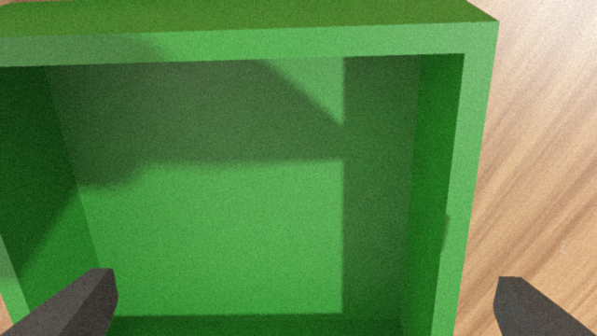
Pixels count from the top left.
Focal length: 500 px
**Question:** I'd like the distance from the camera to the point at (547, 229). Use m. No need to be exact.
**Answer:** Along the camera's viewing axis, the point at (547, 229) is 0.16 metres out.

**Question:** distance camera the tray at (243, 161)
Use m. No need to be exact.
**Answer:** The distance from the camera to the tray at (243, 161) comes out to 0.15 metres.

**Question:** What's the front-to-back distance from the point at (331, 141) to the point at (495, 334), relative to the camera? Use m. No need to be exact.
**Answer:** The point at (495, 334) is more remote from the camera than the point at (331, 141) by 0.04 metres.

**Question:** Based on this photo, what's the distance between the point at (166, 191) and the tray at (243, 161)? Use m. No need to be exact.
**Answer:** The distance from the point at (166, 191) to the tray at (243, 161) is 0.03 metres.

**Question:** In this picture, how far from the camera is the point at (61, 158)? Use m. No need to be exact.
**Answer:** The camera depth at the point at (61, 158) is 0.15 metres.

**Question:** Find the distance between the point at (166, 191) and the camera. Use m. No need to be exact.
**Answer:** The point at (166, 191) appears at a camera distance of 0.16 metres.

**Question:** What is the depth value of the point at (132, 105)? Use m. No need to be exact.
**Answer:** The point at (132, 105) appears at a camera distance of 0.14 metres.

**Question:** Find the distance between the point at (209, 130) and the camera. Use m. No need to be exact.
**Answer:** The camera is separated from the point at (209, 130) by 0.15 metres.

